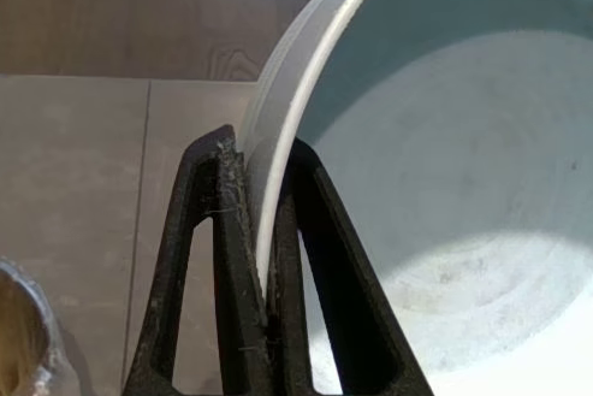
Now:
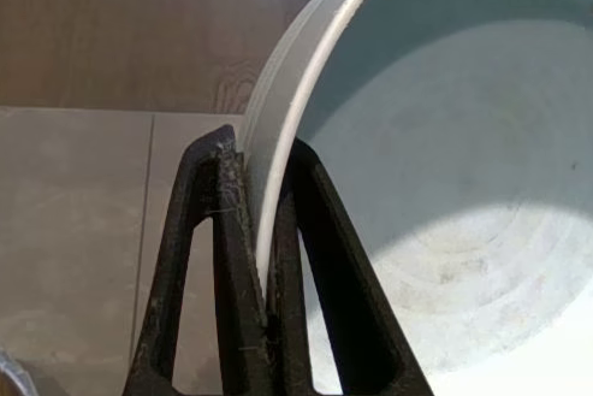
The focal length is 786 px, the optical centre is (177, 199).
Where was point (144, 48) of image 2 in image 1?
[141, 20]
